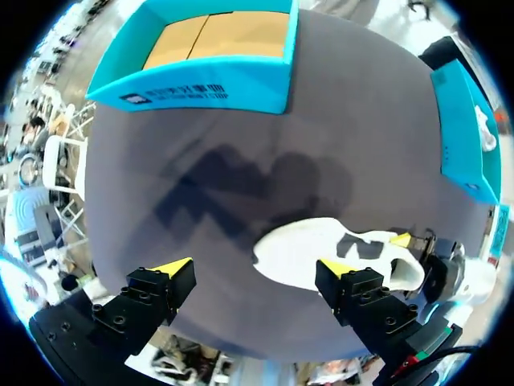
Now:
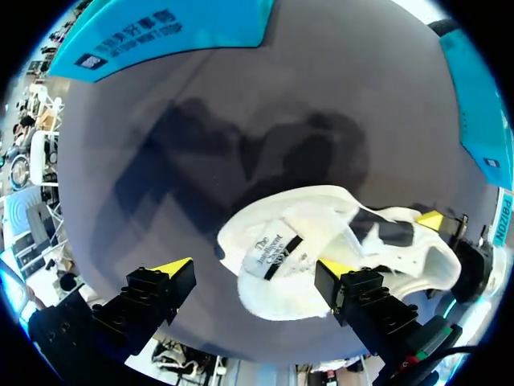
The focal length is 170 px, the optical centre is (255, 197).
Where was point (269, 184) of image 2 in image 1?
[283, 214]
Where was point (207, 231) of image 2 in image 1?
[236, 245]
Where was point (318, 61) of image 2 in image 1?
[322, 121]
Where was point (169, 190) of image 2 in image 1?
[207, 214]
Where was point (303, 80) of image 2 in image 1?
[309, 139]
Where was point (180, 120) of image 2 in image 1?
[218, 162]
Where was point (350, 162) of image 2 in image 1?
[339, 198]
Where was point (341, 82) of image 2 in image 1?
[337, 138]
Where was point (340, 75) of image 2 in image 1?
[337, 132]
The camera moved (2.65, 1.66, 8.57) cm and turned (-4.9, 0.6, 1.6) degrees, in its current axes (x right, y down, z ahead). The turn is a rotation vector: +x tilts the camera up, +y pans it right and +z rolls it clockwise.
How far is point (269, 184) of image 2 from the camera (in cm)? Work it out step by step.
Match in image 1: (283, 214)
Lens distortion: small
Corrected for the turn = (283, 214) rotated by (4.9, -0.6, -1.6) degrees = (281, 199)
Parallax in y = 199 - 184 = 15 px
Pixels from centre = 199 - 197 = 2 px
Depth = (focal length × move down - pixels from centre × move ahead) / parallax = (170 × 1.66 - 2 × 8.57) / 15 = (282.2 - 17.14) / 15 = 265.06 / 15 = 17.7 cm
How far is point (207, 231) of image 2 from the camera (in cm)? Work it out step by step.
Match in image 1: (236, 245)
Lens distortion: small
Corrected for the turn = (236, 245) rotated by (4.9, -0.6, -1.6) degrees = (236, 230)
Parallax in x = 236 - 207 = 29 px
Pixels from centre = 236 - 255 = -19 px
Depth = (focal length × move right - pixels from centre × move ahead) / parallax = (170 × 2.65 - (-19) × 8.57) / 29 = (450.5 - (-162.83)) / 29 = 613.33 / 29 = 21.1 cm
